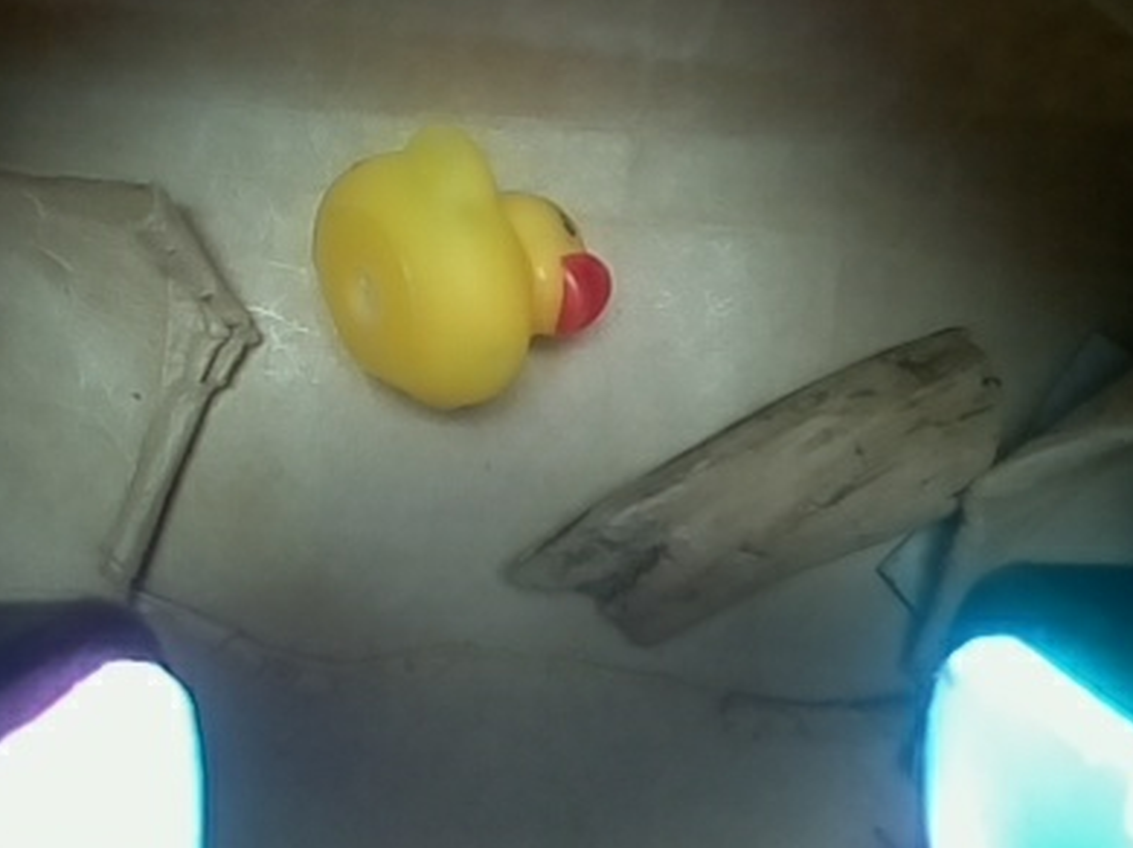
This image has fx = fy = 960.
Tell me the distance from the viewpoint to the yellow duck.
That's 10.7 cm.
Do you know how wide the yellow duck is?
2.9 cm wide.
